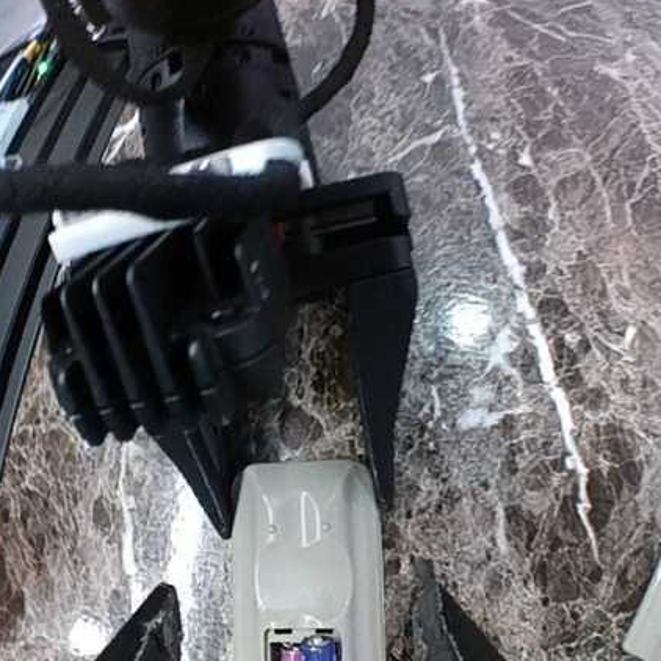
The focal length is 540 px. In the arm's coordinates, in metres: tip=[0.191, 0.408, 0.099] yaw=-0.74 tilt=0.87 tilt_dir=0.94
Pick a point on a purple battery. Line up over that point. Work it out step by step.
Purple battery: at (290, 660)
Spot straight below the gripper: (327, 589)
Offset right in the image ≈ -0.012 m
Offset up in the image ≈ -0.024 m
Image right, in the arm's axes = (cos(yaw), sin(yaw)) = (cos(-0.74), sin(-0.74)) = (0.738, -0.674)
Image up, in the arm's axes = (-sin(yaw), cos(yaw)) = (0.674, 0.738)
Move = offset right × image right + offset up × image up = -0.012 × (0.738, -0.674) + (-0.024) × (0.674, 0.738) = (-0.025, -0.010) m
Goal = tip + move = (0.191, 0.408) + (-0.025, -0.010) = (0.166, 0.398) m
Distance to move = √((-0.025)² + (-0.010)²) = 0.027 m
Lined up to begin with (within 0.02 m)? 0.027 ≥ 0.02, so no
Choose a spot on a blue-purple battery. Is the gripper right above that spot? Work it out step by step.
Blue-purple battery: at (318, 649)
Spot straight below the gripper: (327, 589)
Offset right in the image ≈ -0.003 m
Offset up in the image ≈ -0.019 m
Image right, in the arm's axes = (cos(yaw), sin(yaw)) = (cos(-0.74), sin(-0.74)) = (0.738, -0.674)
Image up, in the arm's axes = (-sin(yaw), cos(yaw)) = (0.674, 0.738)
Move = offset right × image right + offset up × image up = -0.003 × (0.738, -0.674) + (-0.019) × (0.674, 0.738) = (-0.015, -0.012) m
Goal = tip + move = (0.191, 0.408) + (-0.015, -0.012) = (0.176, 0.396) m
Distance to move = √((-0.015)² + (-0.012)²) = 0.019 m
Lined up (within 0.02 m)? 0.019 < 0.02, so yes
